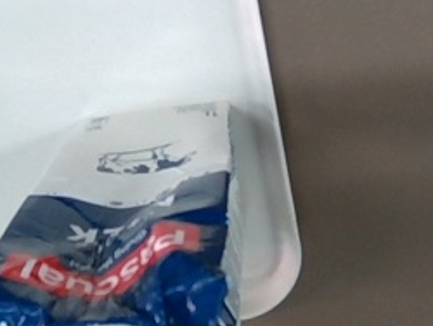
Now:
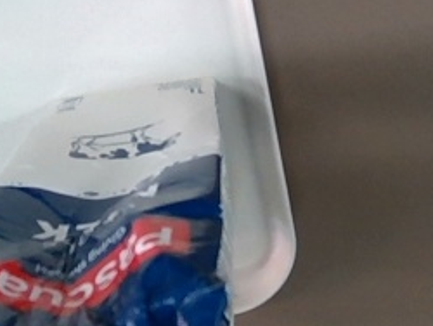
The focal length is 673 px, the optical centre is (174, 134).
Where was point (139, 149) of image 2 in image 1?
[159, 166]
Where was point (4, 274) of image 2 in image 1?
[44, 267]
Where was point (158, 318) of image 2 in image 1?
[171, 301]
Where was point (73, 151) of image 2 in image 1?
[100, 166]
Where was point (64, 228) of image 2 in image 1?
[93, 231]
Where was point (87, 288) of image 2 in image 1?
[113, 280]
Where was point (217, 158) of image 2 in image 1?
[226, 174]
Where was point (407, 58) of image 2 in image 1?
[406, 86]
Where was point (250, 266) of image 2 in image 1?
[258, 275]
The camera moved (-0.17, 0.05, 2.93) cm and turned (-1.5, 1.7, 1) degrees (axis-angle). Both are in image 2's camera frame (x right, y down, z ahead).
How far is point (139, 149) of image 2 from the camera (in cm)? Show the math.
In image 1: (159, 166)
Lens distortion: small
With the camera's turn undone = (159, 166) rotated by (1.5, -1.7, -1) degrees = (139, 149)
Parallax in x = 139 − 139 = 0 px, too small to triangulate
Depth ≈ 21.8 cm
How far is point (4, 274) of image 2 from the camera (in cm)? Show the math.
In image 1: (44, 267)
Lens distortion: small
With the camera's turn undone = (44, 267) rotated by (1.5, -1.7, -1) degrees = (26, 252)
Parallax in x = 26 − 4 = 22 px
Pixels from centre = 26 − 174 = -148 px
Depth = (focal length × move right − pixels from centre × move ahead) ÷ parallax = (673 × (-0.17) − (-148) × 2.93) ÷ 22 = (-114.41 − (-433.64)) ÷ 22 = 319.23 ÷ 22 = 14.5 cm
